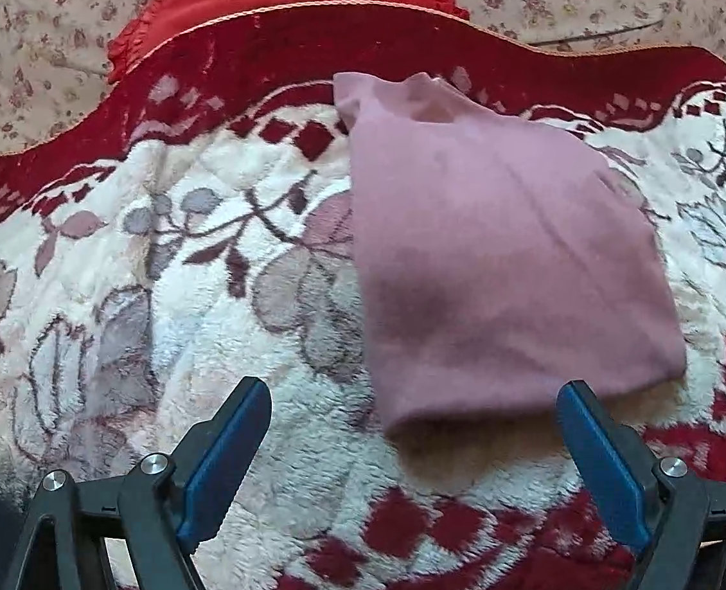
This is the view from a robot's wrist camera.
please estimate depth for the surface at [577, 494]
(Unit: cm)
16

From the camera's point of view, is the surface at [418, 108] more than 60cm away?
no

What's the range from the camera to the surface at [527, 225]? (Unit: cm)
20

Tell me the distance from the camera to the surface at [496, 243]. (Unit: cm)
20

